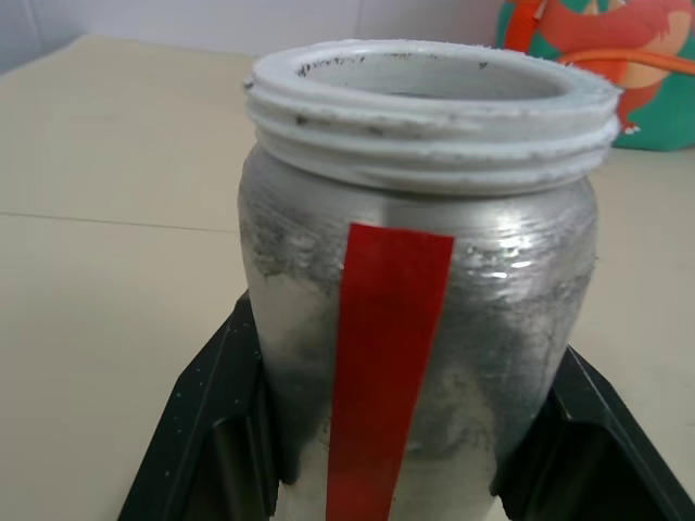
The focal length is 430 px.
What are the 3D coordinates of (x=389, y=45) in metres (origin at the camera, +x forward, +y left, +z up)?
(0.068, -0.007, 0.035)

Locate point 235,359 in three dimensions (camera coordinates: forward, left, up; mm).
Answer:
(66, 17, -15)

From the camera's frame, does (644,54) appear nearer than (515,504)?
No

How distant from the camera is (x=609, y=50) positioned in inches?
13.42

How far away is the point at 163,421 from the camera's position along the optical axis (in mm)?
57

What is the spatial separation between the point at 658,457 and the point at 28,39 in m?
0.677

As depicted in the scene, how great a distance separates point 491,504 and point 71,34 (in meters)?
0.642

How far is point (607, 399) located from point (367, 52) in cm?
6.4

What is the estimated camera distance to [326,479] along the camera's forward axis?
0.209ft

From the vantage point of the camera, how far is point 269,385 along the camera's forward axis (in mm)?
64

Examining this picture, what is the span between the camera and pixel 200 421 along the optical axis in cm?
5.7

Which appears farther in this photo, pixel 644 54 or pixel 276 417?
pixel 644 54

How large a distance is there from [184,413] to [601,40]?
16.20 inches

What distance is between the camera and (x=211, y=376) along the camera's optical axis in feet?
0.206

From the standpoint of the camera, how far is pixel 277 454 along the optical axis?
0.227ft

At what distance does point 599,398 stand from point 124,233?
8.32 inches

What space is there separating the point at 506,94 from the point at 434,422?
0.166ft

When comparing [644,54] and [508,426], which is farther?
[644,54]

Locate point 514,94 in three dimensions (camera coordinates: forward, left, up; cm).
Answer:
(6.6, -2.6, 2.6)

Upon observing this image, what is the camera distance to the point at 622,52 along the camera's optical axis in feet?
1.118

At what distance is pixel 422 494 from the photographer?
62 millimetres
